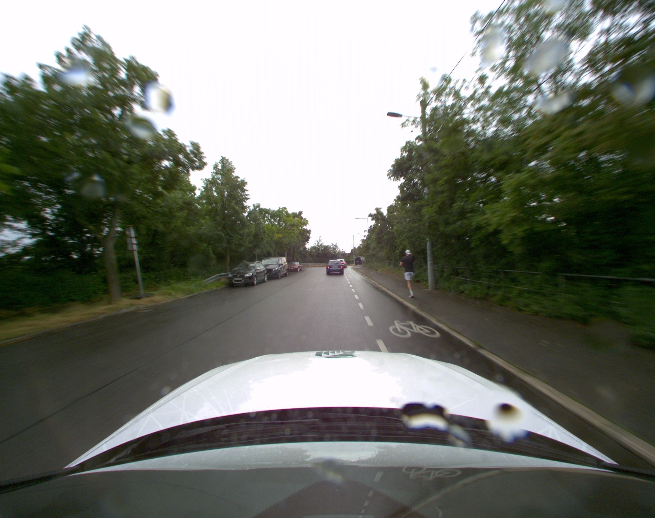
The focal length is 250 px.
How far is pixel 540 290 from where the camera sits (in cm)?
593

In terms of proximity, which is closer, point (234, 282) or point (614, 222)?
point (614, 222)

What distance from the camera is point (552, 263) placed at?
5.65 meters

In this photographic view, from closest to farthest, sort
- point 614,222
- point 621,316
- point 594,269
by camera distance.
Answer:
point 621,316, point 614,222, point 594,269

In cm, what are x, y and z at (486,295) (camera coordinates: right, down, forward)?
(515, 124, 815)

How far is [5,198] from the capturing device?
6.04m

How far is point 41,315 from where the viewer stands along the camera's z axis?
7427mm

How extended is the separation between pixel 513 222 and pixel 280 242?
30192 millimetres

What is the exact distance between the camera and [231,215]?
16.8 metres

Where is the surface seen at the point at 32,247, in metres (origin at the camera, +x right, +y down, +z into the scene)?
(-14.77, -0.47, 12.06)

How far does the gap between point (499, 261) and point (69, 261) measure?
19444 millimetres

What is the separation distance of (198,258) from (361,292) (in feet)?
50.8

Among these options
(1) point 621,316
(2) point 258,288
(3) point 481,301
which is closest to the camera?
(1) point 621,316

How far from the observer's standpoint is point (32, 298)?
910cm

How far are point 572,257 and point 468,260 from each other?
3.85 metres

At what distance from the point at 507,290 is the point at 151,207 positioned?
13.7m

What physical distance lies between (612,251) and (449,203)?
4683 mm

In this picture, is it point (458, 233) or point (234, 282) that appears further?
point (234, 282)

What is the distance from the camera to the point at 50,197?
319 inches

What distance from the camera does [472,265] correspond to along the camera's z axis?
9002mm

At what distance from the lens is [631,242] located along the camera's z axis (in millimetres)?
4160

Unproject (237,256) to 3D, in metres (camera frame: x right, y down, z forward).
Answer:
(-10.44, -0.14, 26.93)

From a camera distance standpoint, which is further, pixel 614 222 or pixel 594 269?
pixel 594 269
